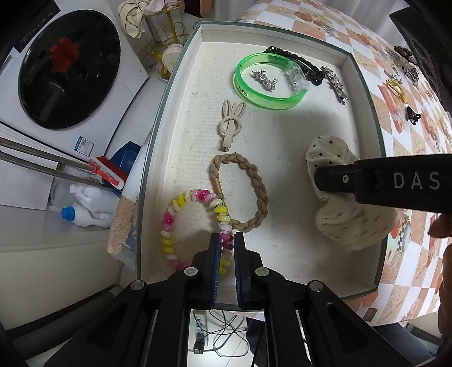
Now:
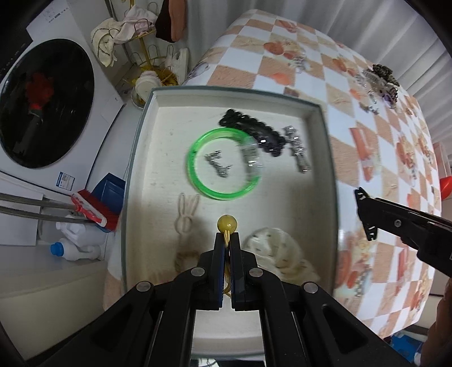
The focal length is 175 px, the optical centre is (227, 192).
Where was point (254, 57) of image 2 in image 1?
[287, 20]
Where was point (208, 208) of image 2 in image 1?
[254, 114]
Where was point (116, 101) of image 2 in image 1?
[140, 73]
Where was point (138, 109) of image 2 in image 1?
[163, 82]
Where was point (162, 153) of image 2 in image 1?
[206, 70]
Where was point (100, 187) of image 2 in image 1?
[119, 155]
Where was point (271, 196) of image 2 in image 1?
[316, 115]
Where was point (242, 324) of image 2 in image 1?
[286, 264]
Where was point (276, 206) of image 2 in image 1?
[322, 125]
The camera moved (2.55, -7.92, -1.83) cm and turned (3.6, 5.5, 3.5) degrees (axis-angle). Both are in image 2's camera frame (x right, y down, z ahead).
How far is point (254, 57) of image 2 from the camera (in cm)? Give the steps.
Match in image 1: (287, 20)
Lens distortion: too large to triangulate
Depth ~ 23.1 cm
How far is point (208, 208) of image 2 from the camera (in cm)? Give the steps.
Match in image 1: (254, 114)
Lens distortion: too large to triangulate
Depth ~ 17.4 cm
